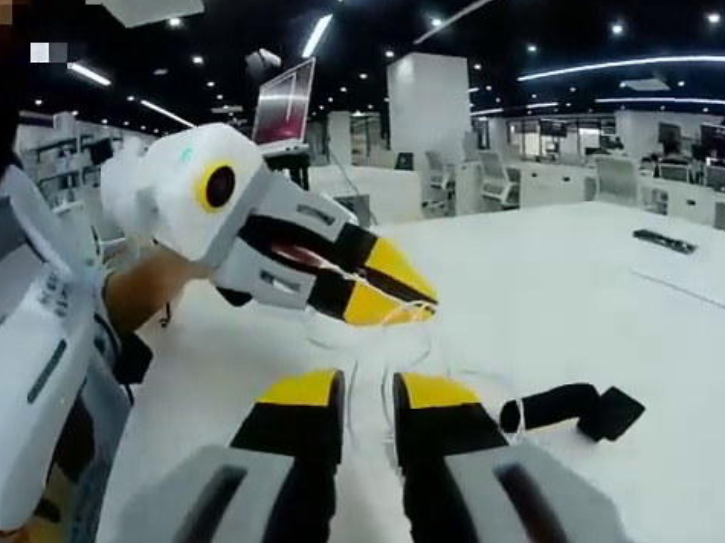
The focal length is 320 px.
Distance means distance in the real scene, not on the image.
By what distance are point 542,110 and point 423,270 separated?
237.84 inches

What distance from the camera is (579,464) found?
122mm

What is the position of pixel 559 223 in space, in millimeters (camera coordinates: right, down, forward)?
(438, -96, 617)

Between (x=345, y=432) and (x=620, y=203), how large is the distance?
2.475 metres

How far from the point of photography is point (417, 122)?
14.221ft

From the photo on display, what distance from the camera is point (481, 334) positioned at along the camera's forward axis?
0.266 m

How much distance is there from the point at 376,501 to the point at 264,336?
0.621 feet

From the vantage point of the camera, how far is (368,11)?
302.7 cm

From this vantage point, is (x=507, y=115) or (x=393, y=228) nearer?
(x=393, y=228)

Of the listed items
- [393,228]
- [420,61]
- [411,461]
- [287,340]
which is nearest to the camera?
[411,461]

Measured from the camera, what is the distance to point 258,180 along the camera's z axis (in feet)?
0.593

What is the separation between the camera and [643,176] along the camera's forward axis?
153.4 centimetres

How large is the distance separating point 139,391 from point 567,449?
29.1 cm

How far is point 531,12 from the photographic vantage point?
102.44 inches

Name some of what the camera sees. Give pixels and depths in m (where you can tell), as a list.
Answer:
- black Velcro strap (577, 409): 0.130 m
- white desktop (675, 330)

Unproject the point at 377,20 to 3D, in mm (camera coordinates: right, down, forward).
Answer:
(189, -3247, 3266)

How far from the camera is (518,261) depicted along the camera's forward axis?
427 mm

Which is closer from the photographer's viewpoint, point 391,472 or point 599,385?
point 391,472
